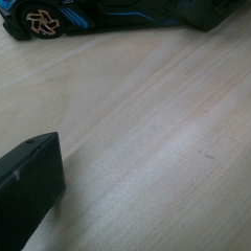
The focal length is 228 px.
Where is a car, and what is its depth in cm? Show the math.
Pixel: (86, 16)
Opposite edges: (3, 20), (224, 20)
Span in pixels = 224 − 3 = 221 px
Actual span ≈ 12.4 cm
Distance = focal length × actual span / span in pixels = 228 × 12.4 / 221 = 12.8 cm
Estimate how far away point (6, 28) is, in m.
0.13
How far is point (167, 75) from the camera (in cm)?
12.3
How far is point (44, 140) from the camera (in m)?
0.07
